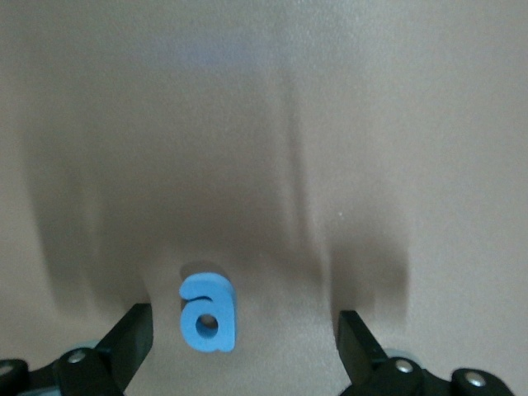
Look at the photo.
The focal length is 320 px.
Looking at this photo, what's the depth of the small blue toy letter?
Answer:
approximately 134 millimeters
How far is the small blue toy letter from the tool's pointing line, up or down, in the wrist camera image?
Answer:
up 26 millimeters
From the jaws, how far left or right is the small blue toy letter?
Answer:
left 13 millimeters
